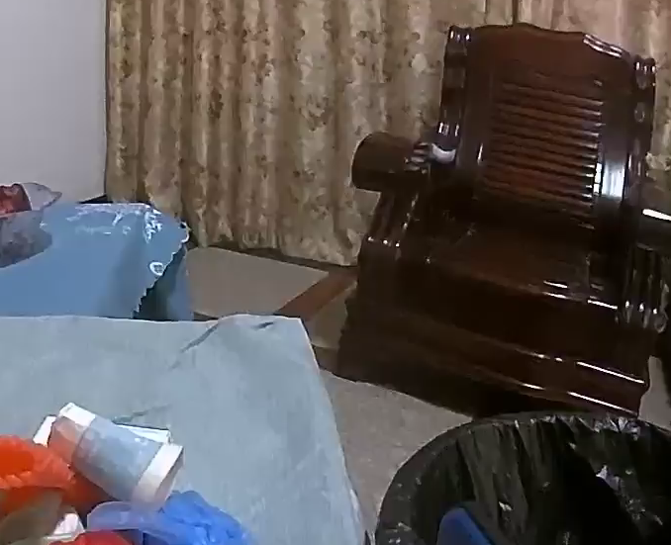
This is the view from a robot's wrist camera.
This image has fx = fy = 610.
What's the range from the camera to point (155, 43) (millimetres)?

About 2458 mm

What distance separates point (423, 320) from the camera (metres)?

About 1.47 m

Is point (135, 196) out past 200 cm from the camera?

Yes

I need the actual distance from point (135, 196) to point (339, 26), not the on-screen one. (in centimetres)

About 122 cm

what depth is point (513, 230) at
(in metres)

About 1.85 m

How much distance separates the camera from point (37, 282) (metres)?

About 0.79 m

